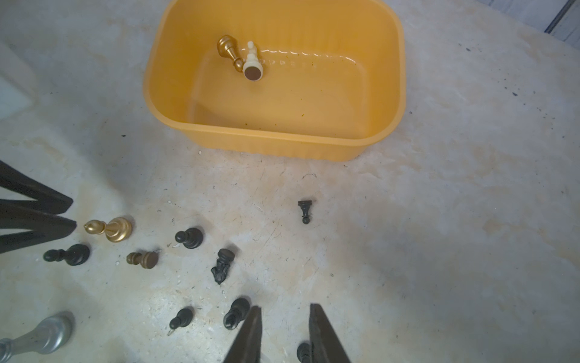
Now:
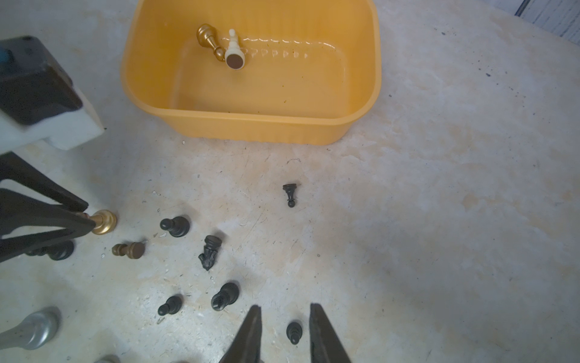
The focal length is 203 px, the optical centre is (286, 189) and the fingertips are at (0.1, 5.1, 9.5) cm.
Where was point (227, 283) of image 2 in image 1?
[238, 298]
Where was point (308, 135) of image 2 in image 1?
[326, 153]
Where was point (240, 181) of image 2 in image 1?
[254, 194]
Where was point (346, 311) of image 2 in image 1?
[359, 335]
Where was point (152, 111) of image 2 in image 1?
[171, 124]
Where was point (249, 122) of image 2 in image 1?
[268, 139]
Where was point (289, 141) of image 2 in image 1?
[306, 157]
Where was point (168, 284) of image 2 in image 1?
[180, 295]
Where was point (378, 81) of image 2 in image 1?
[402, 102]
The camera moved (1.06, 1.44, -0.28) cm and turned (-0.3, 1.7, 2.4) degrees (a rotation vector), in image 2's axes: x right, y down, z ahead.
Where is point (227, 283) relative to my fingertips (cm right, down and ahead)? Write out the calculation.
In image 1: (238, 298)
Lens distortion: small
Corrected for the turn = (238, 298) rotated by (0.3, -1.7, -2.4) degrees = (236, 299)
Disparity in y = 299 - 283 = 16 px
Pixels from centre = 299 - 189 = 110 px
Depth = (focal length * move down - pixels from centre * move ahead) / disparity = (203 * 1.44 - 110 * (-0.28)) / 16 = (292.32 - (-30.8)) / 16 = 323.12 / 16 = 20.2 cm
Right of the camera ≈ -5.9 cm
Down from the camera ≈ 8.7 cm
From the fingertips = (right, down, depth) - fingertips = (-5.9, 8.7, 20.2) - (0.1, 5.1, 9.5) = (-6.0, 3.6, 10.7) cm
Between the fingers? no
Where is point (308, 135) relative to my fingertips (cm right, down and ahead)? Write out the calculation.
In image 1: (326, 153)
Lens distortion: small, but non-square pixels can throw off triangulation
Estimated depth ≈ 20.8 cm
Right of the camera ≈ 2.2 cm
Down from the camera ≈ -5.1 cm
From the fingertips = (right, down, depth) - fingertips = (2.2, -5.1, 20.8) - (0.1, 5.1, 9.5) = (2.1, -10.2, 11.3) cm
Between the fingers? no
